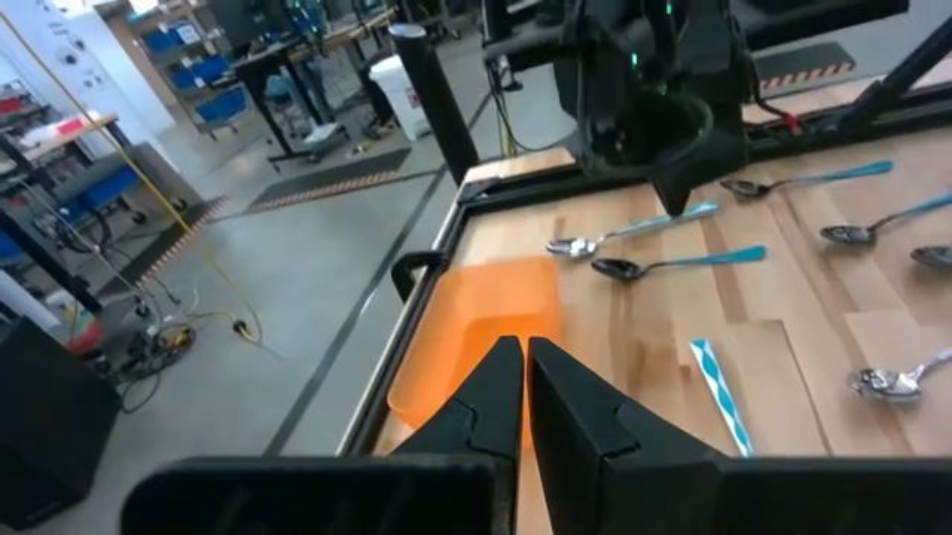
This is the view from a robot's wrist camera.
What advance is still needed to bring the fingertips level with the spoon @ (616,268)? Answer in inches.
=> 15.6 inches
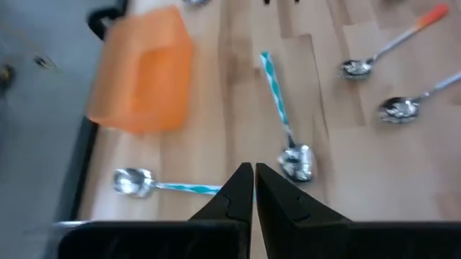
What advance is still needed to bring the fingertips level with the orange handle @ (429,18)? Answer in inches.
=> 9.2 inches
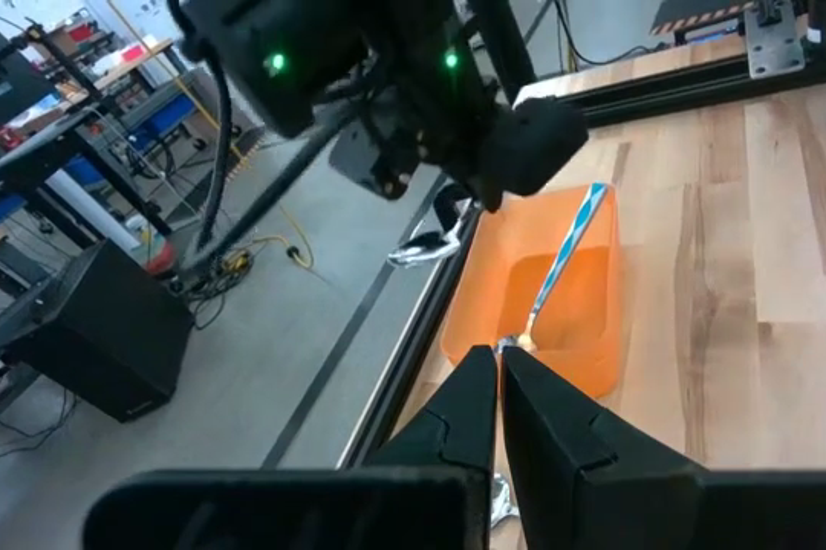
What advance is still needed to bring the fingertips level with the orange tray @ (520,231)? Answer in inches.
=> 15.2 inches
